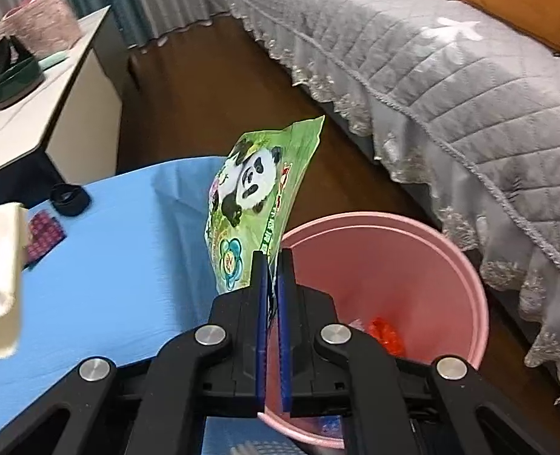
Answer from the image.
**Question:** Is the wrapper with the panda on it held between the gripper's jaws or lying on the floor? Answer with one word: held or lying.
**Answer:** Held

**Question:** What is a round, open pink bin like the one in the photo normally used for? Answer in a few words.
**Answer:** Holding rubbish

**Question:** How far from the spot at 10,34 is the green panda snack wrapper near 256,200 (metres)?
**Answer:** Approximately 1.035 m

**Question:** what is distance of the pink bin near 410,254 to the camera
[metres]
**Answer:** Approximately 0.402 m

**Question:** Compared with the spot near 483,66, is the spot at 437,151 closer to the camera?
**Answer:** No

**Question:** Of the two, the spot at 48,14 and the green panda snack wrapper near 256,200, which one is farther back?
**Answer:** The spot at 48,14

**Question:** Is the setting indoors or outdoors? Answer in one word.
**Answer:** Indoors

